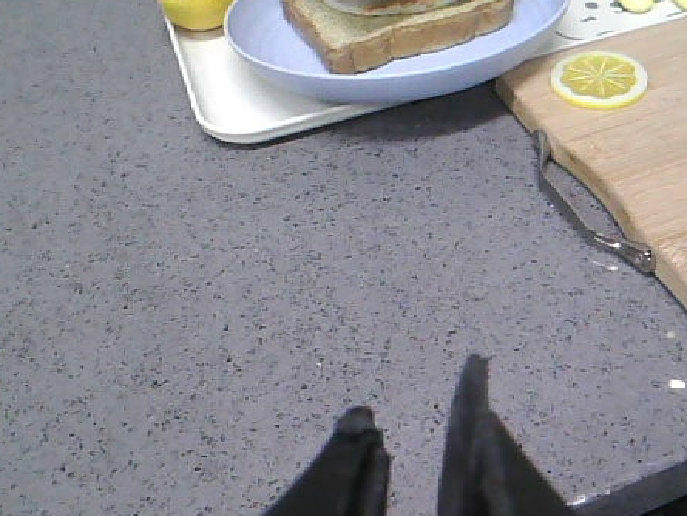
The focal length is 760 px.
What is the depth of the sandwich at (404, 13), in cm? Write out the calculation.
Physical size ≈ 15.4 cm
Opposite edges: (284, 13), (511, 13)
Apparent size = 511 - 284 = 227 px
Distance = focal length · physical size / apparent size = 760 · 15.4 / 227 = 51.6 cm
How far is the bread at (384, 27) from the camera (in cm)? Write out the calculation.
Physical size ≈ 13.7 cm
Opposite edges: (298, 32), (506, 22)
Apparent size = √((506 - 298)² + (32 - 22)²) = 208 px
Distance = focal length · physical size / apparent size = 760 · 13.7 / 208 = 50.1 cm
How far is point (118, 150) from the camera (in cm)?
46.8
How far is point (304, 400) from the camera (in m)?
0.337
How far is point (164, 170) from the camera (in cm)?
45.2
